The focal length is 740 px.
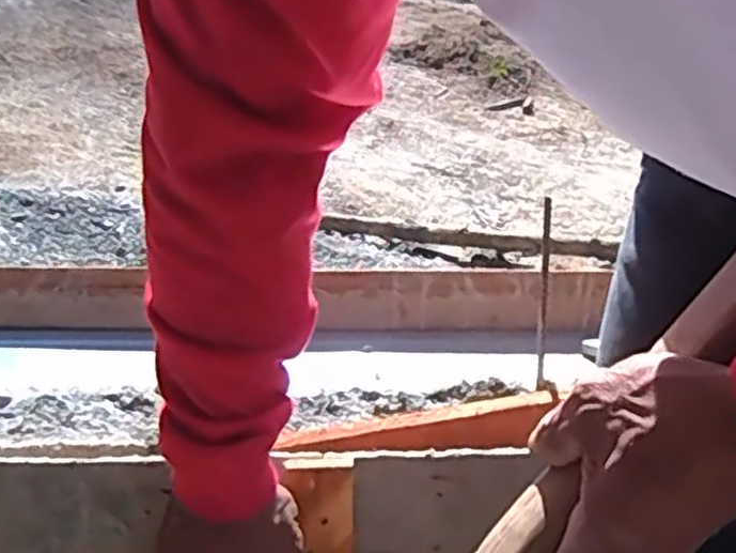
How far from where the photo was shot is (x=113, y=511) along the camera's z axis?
47.7 cm

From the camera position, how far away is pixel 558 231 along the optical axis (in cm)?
216.8

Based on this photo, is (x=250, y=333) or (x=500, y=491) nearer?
(x=250, y=333)

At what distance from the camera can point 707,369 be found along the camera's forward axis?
303 mm

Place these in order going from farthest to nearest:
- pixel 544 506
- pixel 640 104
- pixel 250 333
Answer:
pixel 250 333 > pixel 544 506 > pixel 640 104

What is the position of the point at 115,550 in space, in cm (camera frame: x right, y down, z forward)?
(-16.4, 17.4, 48.4)

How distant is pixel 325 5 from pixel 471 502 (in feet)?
1.205

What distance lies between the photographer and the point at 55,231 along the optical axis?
176.0 cm

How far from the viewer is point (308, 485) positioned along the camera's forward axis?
18.77 inches

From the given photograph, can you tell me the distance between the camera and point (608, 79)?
24.8 centimetres

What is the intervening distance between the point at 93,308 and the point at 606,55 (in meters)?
0.682

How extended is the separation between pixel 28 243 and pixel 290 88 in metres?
1.552

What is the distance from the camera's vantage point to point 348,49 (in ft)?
0.897

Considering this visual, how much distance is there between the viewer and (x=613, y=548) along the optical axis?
1.012ft

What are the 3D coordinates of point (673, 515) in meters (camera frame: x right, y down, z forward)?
(0.120, 0.092, 0.306)

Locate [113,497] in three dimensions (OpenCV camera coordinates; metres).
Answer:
(-0.162, 0.138, 0.473)

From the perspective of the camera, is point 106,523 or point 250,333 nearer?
point 250,333

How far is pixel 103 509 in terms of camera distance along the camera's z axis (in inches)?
18.74

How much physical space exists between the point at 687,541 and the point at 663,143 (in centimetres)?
16.4

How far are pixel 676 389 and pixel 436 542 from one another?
271mm

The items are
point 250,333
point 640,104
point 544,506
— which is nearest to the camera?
point 640,104

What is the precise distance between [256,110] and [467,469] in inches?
11.54

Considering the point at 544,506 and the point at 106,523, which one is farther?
the point at 106,523
